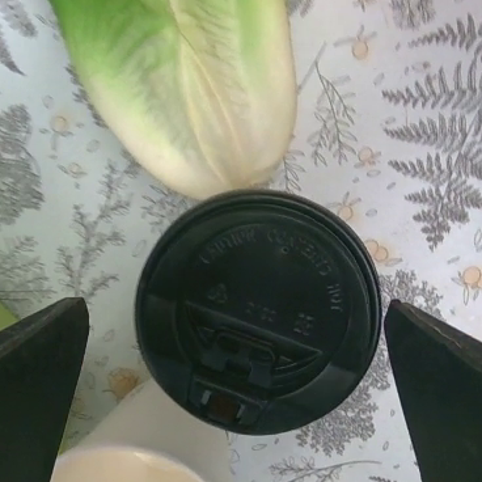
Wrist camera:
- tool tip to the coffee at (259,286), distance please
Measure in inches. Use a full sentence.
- The Euclidean distance from the gripper fingertips to the coffee at (259,286) is 1.1 in.
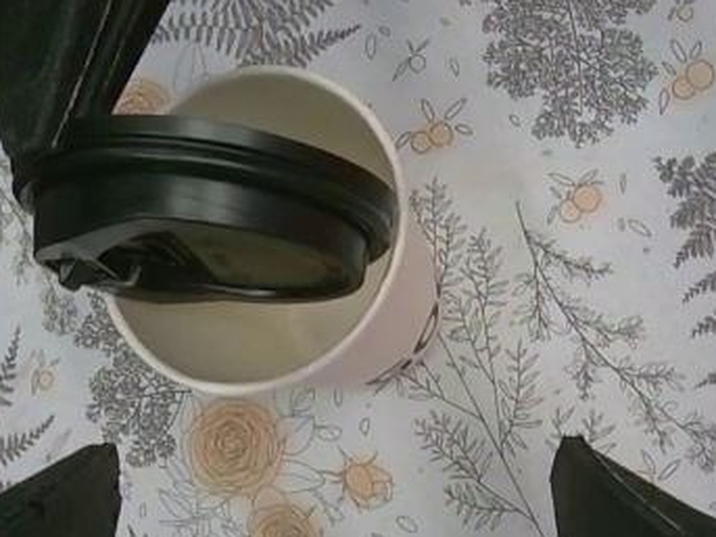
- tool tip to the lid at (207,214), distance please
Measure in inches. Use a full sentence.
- The Euclidean distance from the gripper fingertips to the lid at (207,214) is 2.1 in.
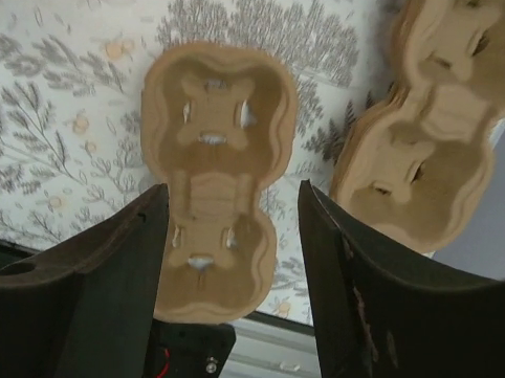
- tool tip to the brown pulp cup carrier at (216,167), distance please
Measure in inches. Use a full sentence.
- The Euclidean distance from the gripper fingertips to the brown pulp cup carrier at (216,167) is 6.0 in.
